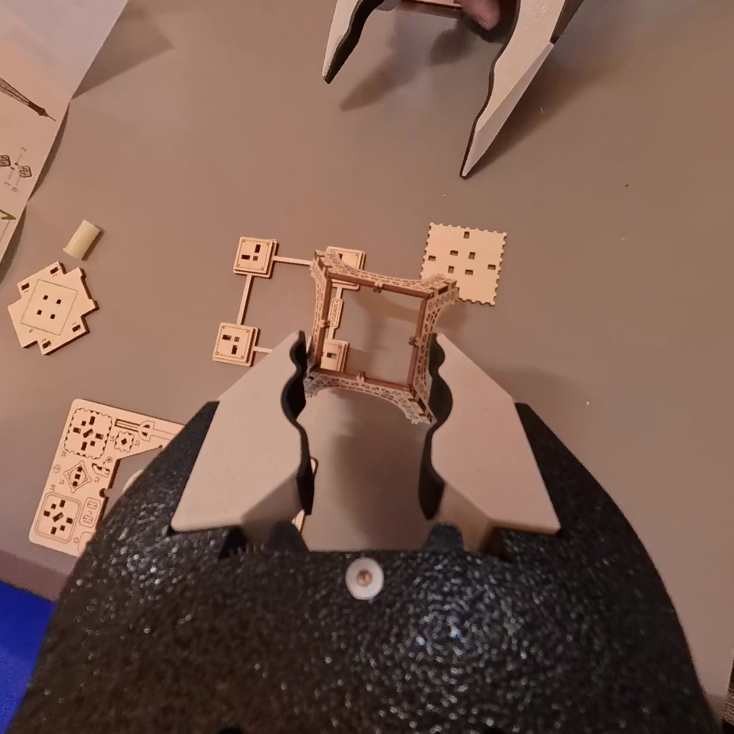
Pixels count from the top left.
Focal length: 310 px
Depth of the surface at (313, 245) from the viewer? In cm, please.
20.2 centimetres

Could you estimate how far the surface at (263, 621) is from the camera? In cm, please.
4.5 centimetres

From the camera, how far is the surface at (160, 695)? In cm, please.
3.9 centimetres

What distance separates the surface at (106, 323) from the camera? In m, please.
0.207 metres

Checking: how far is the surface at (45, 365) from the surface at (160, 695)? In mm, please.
258 millimetres

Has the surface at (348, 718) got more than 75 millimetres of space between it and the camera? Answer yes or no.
No

